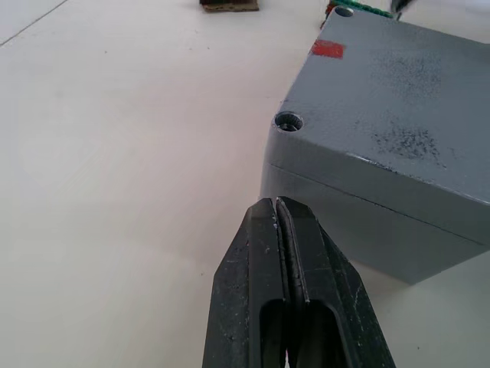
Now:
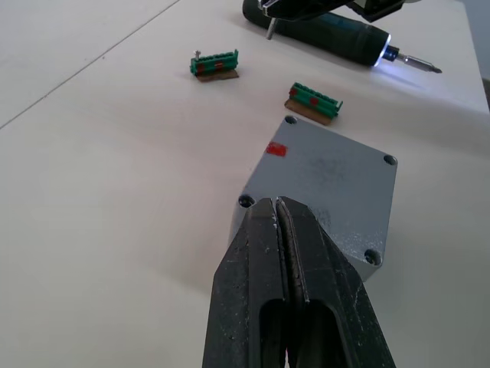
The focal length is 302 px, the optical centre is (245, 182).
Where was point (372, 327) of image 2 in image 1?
on the gripper
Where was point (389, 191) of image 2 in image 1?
out of view
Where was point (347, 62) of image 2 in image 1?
out of view
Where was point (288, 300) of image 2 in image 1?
on the gripper
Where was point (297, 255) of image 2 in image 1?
on the gripper
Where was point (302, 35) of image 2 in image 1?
out of view
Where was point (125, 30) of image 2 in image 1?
out of view
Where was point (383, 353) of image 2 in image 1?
on the gripper
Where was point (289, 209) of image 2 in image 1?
on the gripper
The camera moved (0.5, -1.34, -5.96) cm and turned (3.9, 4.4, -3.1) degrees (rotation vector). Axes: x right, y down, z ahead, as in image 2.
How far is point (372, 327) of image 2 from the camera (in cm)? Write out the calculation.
Same point in image 1: it moves with the camera, so can't triangulate
Depth: about 5.5 cm
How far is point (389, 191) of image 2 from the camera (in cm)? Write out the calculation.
Same point in image 1: out of view, so can't triangulate
Depth: about 15.0 cm
